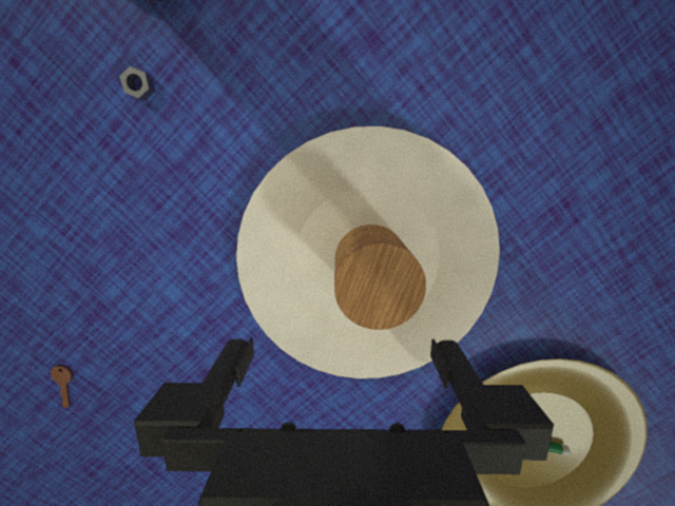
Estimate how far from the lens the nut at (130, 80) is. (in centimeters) 25.6 cm.
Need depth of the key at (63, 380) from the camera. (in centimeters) 32.7 cm.
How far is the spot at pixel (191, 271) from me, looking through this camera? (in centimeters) 30.2 cm.
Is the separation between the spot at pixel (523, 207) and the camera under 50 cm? Yep.
